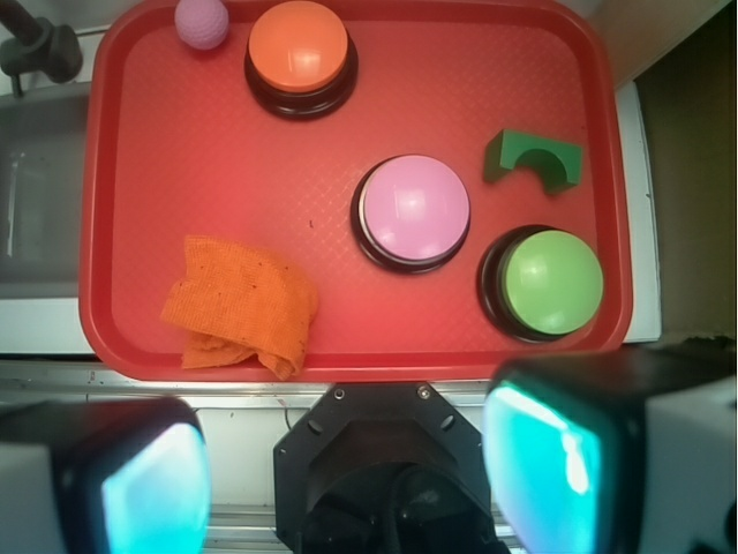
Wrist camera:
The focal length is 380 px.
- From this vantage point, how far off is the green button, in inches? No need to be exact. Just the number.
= 10
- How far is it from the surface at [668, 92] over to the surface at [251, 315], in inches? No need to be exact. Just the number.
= 14
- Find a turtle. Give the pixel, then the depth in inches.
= no turtle in this image
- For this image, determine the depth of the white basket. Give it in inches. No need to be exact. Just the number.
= no white basket visible
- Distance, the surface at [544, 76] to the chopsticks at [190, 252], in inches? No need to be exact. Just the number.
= can't see any chopsticks
